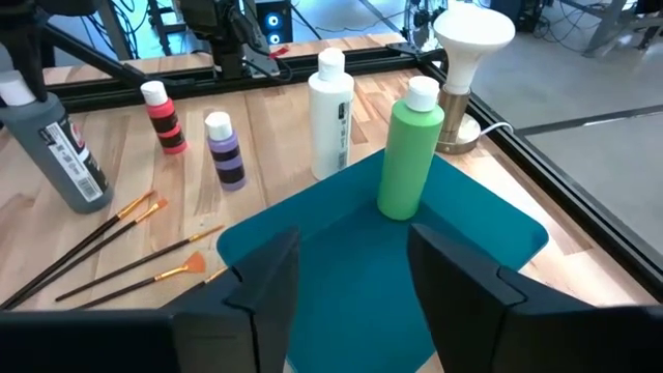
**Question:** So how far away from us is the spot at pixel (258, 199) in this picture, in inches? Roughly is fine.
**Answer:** About 17 in.

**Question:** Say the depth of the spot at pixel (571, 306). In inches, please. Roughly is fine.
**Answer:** The spot at pixel (571, 306) sits about 2 in away.

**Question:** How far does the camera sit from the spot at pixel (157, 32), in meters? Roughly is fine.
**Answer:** Close to 2.49 m.

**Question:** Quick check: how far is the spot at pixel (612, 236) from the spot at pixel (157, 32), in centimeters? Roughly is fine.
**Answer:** That's roughly 290 cm.

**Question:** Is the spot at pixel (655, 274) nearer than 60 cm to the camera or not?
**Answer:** yes

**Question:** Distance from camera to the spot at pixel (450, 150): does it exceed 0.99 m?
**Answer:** no

